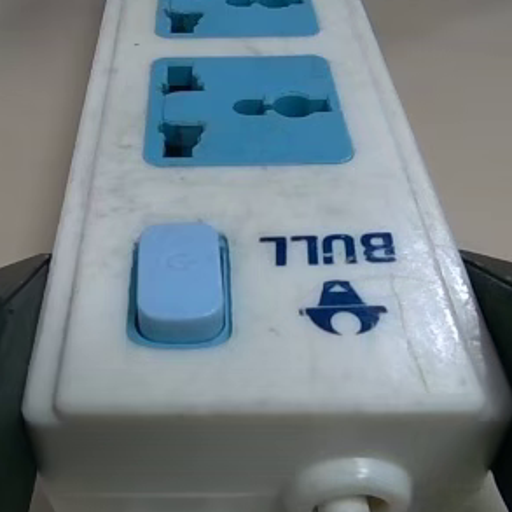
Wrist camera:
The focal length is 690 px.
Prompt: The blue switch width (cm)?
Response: about 1.2 centimetres

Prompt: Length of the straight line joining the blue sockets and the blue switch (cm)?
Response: about 4.6 centimetres

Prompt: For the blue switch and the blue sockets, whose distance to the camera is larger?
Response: the blue sockets

